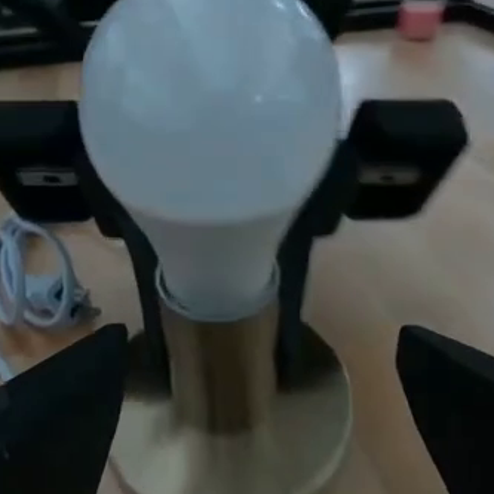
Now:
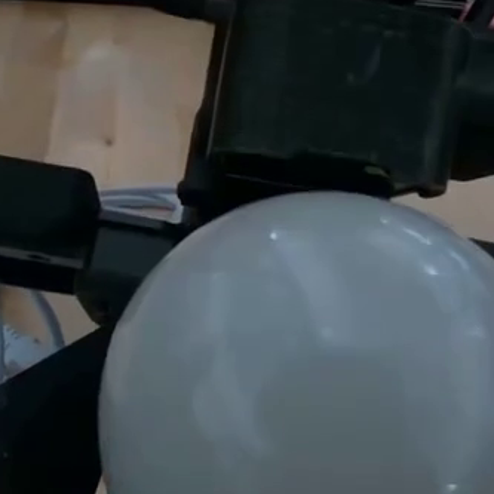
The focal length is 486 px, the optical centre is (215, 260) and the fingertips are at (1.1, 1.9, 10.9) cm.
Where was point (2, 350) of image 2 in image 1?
[24, 289]
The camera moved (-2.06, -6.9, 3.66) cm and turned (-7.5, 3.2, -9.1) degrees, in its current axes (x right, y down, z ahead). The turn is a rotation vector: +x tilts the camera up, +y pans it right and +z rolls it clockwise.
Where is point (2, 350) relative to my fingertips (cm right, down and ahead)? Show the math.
In image 1: (24, 289)
Lens distortion: small
Without the rotation = (24, 289) rotated by (7.5, -3.2, 9.1) degrees = (-6, 192)
Shift in y = 192 - 350 = -158 px
Pixels from centre = 192 - 260 = -68 px
Depth = (focal length × move down - pixels from centre × move ahead) / shift = (486 × (-6.9) - (-68) × 3.66) / (-158) = (-3353.4 - (-248.88)) / (-158) = -3104.52 / (-158) = 19.6 cm
Right of the camera = (x - centre x) × depth / focal length = (2 - 215) × 19.6 / 486 = -8.6 cm
Down from the camera = (y - centre y) × depth / focal length = (350 - 260) × 19.6 / 486 = 3.6 cm
Offset = (right, down, depth) - fingertips = (-8.6, 3.6, 19.6) - (1.1, 1.9, 10.9) = (-9.7, 1.7, 8.7) cm
Between the fingers? no
